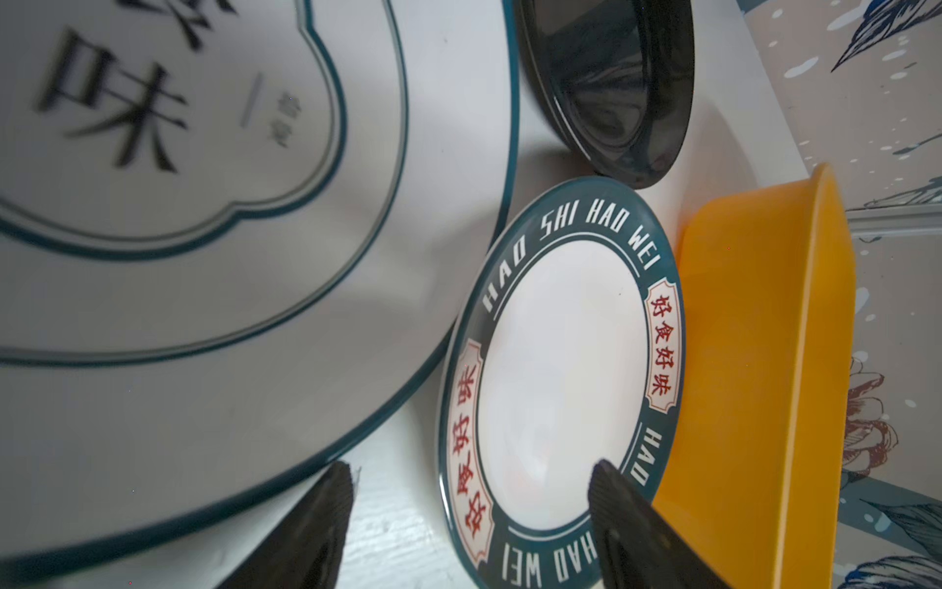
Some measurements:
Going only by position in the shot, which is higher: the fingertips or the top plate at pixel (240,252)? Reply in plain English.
The top plate at pixel (240,252) is higher in the shot.
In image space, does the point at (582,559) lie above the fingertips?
No.
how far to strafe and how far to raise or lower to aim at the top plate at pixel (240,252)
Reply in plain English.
You'd go 0.059 meters left and 0.057 meters up.
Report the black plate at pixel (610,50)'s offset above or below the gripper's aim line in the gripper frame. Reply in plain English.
0.114 meters up in the tool frame.
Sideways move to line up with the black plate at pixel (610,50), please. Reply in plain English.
It's 0.075 meters right.
